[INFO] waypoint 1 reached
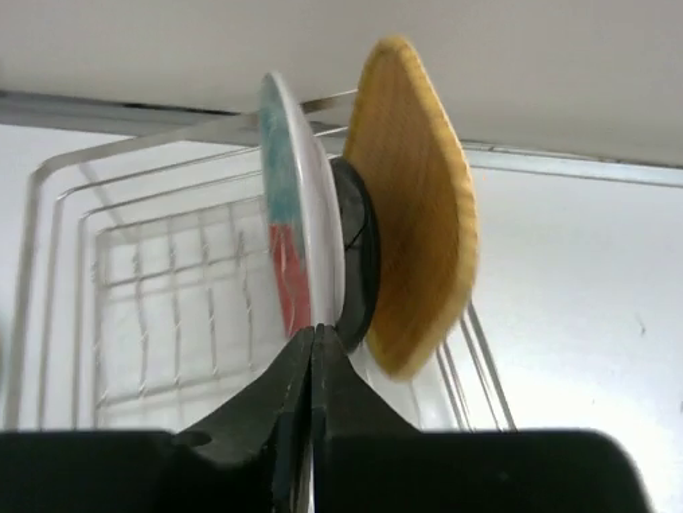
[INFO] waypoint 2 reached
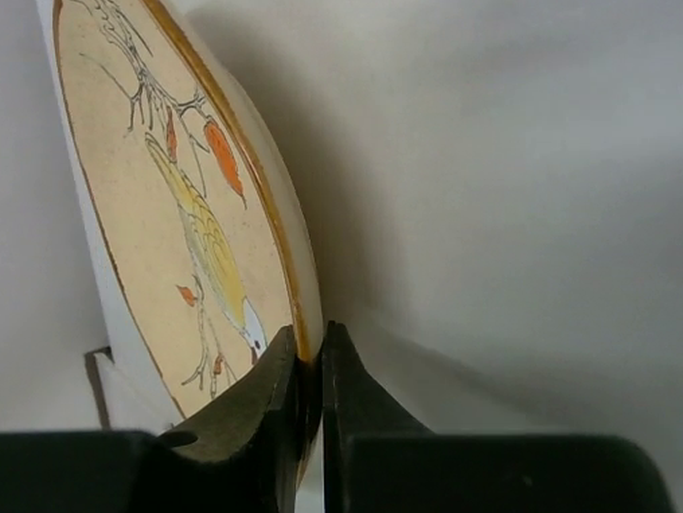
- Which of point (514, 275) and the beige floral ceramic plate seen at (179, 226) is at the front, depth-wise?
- point (514, 275)
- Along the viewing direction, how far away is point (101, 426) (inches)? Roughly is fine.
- about 21 inches
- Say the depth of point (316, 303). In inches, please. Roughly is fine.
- about 5 inches
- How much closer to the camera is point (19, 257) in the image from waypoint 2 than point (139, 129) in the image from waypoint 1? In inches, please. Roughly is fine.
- 6 inches
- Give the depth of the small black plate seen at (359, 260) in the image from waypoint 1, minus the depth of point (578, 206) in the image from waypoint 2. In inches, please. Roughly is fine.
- 10 inches
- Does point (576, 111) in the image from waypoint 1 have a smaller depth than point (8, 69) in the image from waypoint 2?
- no
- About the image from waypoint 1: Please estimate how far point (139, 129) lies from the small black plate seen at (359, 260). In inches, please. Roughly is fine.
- about 16 inches
